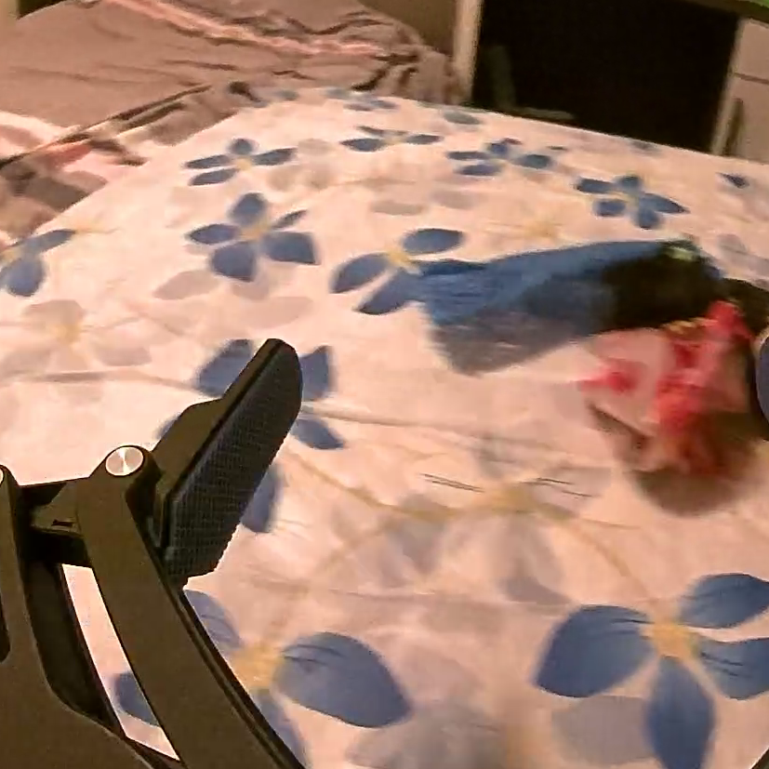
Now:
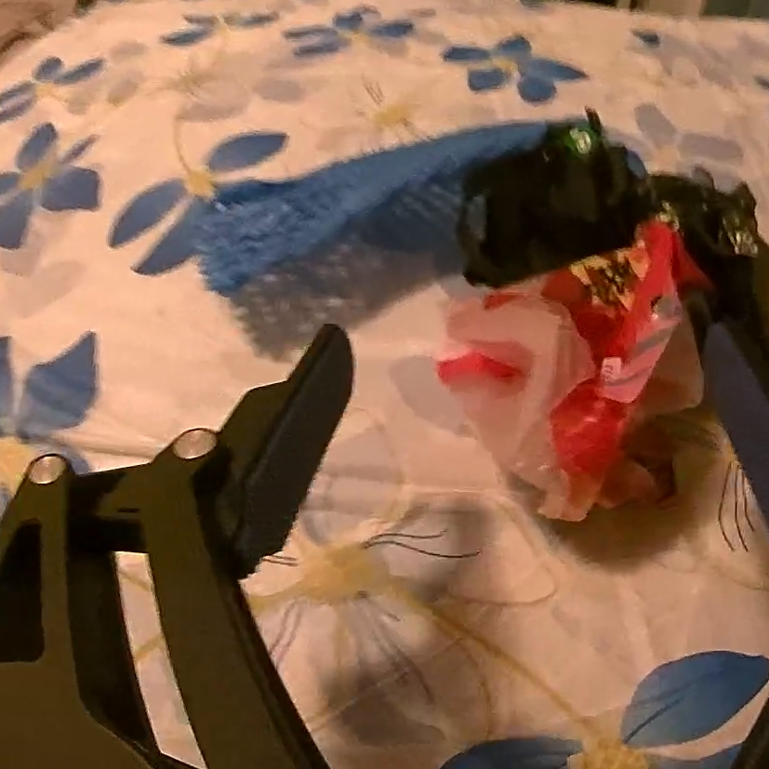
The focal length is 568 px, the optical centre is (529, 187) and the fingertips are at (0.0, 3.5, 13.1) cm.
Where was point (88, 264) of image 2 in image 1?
[315, 301]
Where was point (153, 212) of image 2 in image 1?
[366, 273]
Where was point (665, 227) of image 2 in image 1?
[729, 309]
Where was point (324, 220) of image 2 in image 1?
[511, 290]
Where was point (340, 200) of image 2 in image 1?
[521, 279]
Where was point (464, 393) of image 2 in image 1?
[594, 406]
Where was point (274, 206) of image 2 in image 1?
[474, 278]
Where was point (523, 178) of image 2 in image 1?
[642, 277]
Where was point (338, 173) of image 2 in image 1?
[513, 262]
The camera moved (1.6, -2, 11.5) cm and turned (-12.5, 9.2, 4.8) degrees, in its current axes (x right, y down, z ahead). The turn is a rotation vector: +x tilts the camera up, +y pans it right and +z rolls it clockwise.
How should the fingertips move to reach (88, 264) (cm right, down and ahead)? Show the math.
In image 1: (315, 301)
Lens distortion: too large to triangulate
Depth by eye ≈ 18.8 cm
Right of the camera ≈ -19.0 cm
Down from the camera ≈ 3.3 cm
Offset = (right, down, depth) − fingertips = (-19.0, 3.3, 18.8) − (0.0, 3.5, 13.1) = (-19.0, -0.2, 5.7) cm
Would closing now pinch that exact spot? no
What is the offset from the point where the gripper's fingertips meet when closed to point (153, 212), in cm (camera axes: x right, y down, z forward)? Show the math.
In image 1: (366, 273)
Lens distortion: too large to triangulate
Depth by eye ≈ 22.2 cm
Right of the camera ≈ -17.5 cm
Down from the camera ≈ 1.2 cm
Offset = (right, down, depth) − fingertips = (-17.5, 1.2, 22.2) − (0.0, 3.5, 13.1) = (-17.5, -2.3, 9.1) cm
Would closing now pinch that exact spot? no
